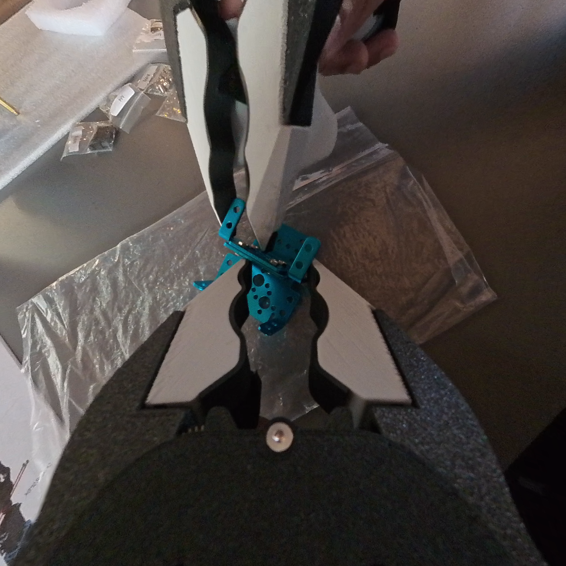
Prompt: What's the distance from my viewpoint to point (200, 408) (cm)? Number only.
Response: 6.3

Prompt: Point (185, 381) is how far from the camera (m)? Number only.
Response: 0.067

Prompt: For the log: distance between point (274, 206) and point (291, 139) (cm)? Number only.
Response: 3.0

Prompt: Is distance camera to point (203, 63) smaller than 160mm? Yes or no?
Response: yes

